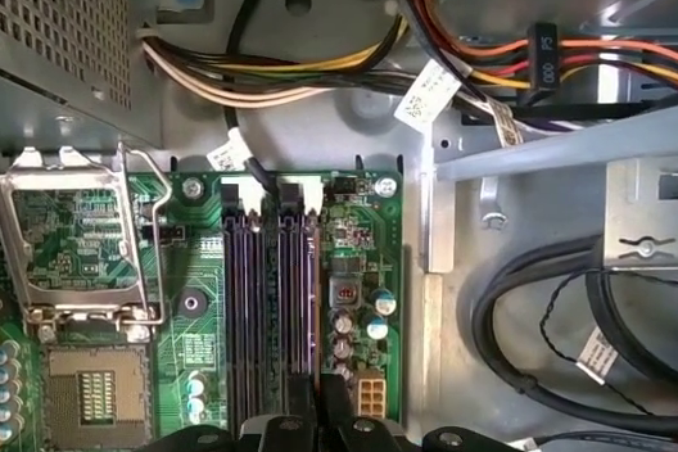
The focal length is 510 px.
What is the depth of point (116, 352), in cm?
19.3
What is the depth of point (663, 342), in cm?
20.9
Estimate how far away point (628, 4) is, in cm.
15.0
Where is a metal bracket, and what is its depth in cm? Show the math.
Pixel: (123, 306)
Edges: (3, 242), (159, 242)
Size in the image = 159 - 3 = 156 px
Real size ≈ 5.3 cm
Distance = focal length · real size / size in the image = 510 · 5.3 / 156 = 17.3 cm
